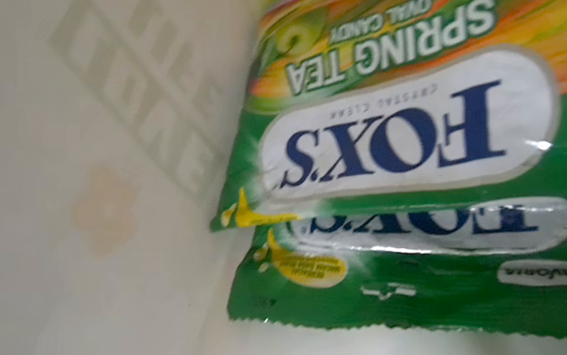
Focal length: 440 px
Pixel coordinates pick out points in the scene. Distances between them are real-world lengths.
The distance separating the spot at x=492, y=309 and the spot at x=510, y=41 is roughly 0.07 m.
In camera coordinates, the spot at x=449, y=322 has a depth of 0.13 m.
In the real scene, the spot at x=392, y=144 and the spot at x=510, y=181 are separated by 0.04 m, point to point.
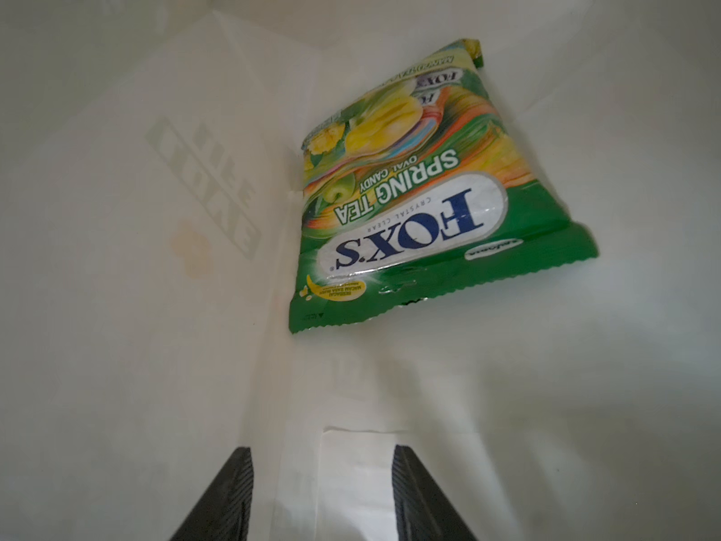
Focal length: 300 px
The distance separating the spot at x=245, y=485 and the spot at x=504, y=144 is roughly 0.19 m.
In camera coordinates, the spot at x=504, y=144 has a depth of 0.18 m.
In the real scene, the spot at x=656, y=18 and the spot at x=520, y=117 are separated by 0.07 m, point to point.
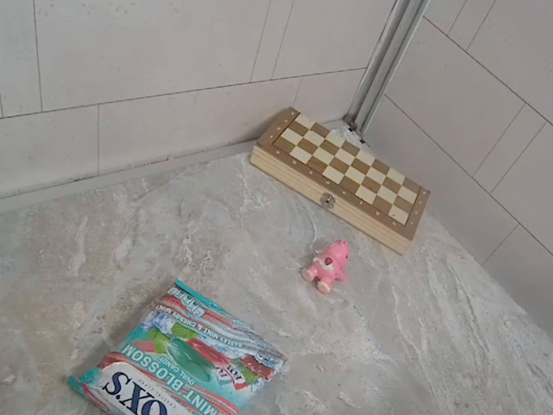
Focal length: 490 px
The distance separating the spot at x=16, y=298 and the spot at x=248, y=330 is roughly 0.22 m.
In camera coordinates, the spot at x=16, y=221 has a depth of 0.51 m.
In the real scene, the spot at x=104, y=81 and the spot at x=411, y=275 are separated by 0.43 m, point to point.
